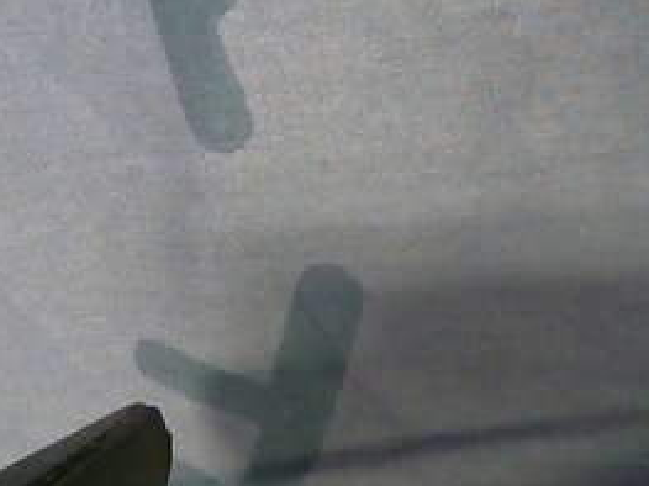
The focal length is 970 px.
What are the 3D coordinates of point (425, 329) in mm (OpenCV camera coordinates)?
(16, 13, 150)

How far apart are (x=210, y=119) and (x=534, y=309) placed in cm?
5.6

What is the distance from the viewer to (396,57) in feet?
0.452

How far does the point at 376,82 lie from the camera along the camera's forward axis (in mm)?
140

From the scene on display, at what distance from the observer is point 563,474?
0.149 meters

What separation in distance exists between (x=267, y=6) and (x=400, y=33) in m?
0.020

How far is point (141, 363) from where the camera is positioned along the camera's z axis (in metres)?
0.171

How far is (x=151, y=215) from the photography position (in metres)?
0.160

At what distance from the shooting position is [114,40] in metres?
0.152

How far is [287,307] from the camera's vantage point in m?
0.157

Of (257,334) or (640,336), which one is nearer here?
(640,336)

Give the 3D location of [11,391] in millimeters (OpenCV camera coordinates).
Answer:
(-56, 27, 183)

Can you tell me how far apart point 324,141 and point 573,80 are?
38mm

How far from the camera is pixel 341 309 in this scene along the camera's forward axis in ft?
0.504

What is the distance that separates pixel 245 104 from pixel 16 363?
68 mm

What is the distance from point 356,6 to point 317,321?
0.049 metres

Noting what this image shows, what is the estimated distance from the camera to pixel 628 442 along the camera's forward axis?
14.3 centimetres

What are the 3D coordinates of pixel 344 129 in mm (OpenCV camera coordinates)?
(3, -16, 144)

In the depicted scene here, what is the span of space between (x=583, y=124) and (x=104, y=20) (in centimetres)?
7.2
